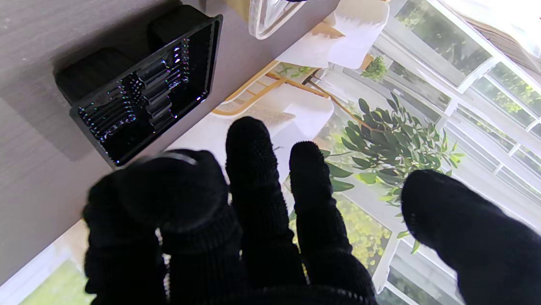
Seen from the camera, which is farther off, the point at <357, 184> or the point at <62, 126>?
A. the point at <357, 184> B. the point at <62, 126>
A.
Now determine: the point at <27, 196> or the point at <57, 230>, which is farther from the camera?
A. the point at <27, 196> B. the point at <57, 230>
B.
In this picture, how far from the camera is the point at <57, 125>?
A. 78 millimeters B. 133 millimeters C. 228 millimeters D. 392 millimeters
C.
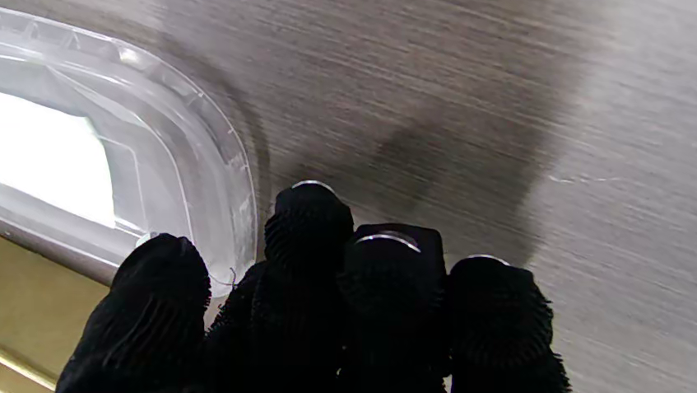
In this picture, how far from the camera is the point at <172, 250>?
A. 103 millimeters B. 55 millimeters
A.
